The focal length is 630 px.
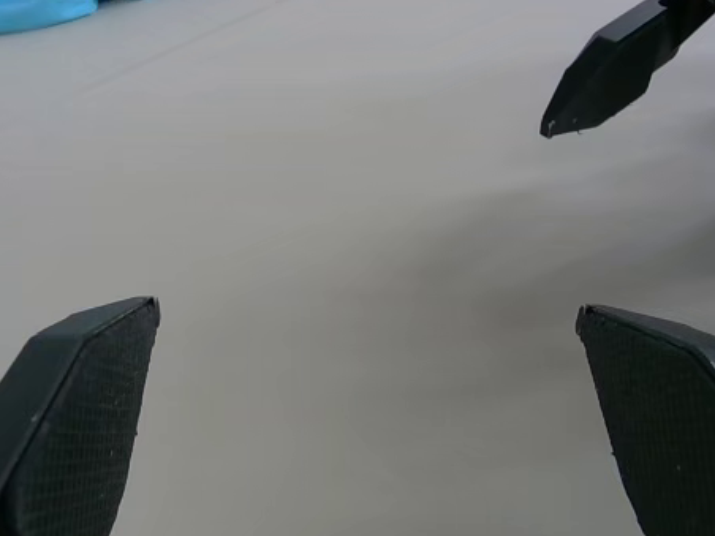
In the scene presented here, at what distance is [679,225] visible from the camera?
205 mm

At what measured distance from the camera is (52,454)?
0.202 ft

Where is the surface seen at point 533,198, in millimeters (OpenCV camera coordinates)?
(61, -24, 223)

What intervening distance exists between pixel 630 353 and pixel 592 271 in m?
0.109

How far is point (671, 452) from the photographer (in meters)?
0.076

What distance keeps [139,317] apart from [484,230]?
0.472ft

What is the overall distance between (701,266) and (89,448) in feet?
0.590

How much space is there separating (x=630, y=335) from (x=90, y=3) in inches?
20.99

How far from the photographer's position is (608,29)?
20.7 cm

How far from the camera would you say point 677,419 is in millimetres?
76

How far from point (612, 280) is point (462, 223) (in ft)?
0.172

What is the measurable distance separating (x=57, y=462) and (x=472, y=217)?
176 mm

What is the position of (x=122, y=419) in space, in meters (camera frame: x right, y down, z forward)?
(-0.031, 0.020, 0.081)

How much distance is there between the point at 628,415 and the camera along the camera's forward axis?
8.7 cm

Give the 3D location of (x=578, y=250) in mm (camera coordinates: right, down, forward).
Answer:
(69, -5, 200)

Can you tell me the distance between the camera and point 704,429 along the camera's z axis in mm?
72

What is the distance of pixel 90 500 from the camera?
0.228 feet

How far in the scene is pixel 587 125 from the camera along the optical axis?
219 mm
